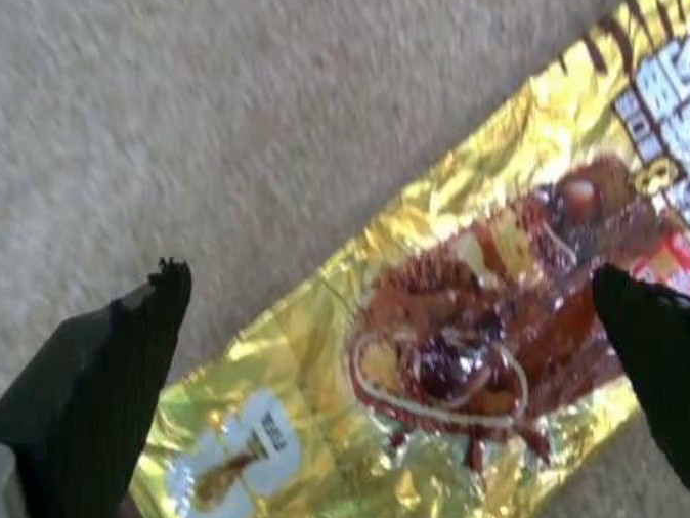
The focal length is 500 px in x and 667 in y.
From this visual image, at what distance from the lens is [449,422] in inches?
5.46

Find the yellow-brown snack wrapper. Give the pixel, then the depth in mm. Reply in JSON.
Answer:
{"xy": [478, 345], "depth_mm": 140}

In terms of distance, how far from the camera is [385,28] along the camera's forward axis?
0.151 metres

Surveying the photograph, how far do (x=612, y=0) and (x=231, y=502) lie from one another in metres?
0.156

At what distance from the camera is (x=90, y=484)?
0.260 ft

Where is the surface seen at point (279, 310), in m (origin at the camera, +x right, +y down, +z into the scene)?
(-0.019, 0.011, 0.145)

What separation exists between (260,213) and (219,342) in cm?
3.1

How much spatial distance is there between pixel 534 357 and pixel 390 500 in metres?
0.050

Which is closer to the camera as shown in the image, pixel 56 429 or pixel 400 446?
pixel 56 429

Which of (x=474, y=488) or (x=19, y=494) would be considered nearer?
(x=19, y=494)

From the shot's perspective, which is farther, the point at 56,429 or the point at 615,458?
the point at 615,458

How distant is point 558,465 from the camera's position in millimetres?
136

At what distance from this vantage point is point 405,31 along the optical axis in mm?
151

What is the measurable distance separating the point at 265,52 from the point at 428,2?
5.0cm

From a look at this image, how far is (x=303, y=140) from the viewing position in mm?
150

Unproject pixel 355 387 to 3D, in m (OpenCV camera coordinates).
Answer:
(0.003, 0.027, 0.140)

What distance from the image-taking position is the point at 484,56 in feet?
0.491

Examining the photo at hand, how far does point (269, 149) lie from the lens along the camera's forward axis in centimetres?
15.0
